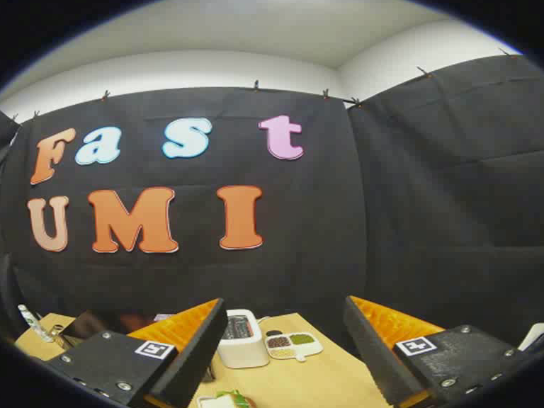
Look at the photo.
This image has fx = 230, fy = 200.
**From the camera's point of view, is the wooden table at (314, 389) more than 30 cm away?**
yes

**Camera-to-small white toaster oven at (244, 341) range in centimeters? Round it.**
about 46 cm

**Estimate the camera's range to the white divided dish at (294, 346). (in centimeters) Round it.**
about 58 cm

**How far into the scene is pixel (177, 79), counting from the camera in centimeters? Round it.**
about 142 cm

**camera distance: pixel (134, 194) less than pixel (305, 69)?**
yes

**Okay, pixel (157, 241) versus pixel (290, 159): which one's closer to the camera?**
pixel (157, 241)

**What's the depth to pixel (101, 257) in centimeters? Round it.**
about 70 cm

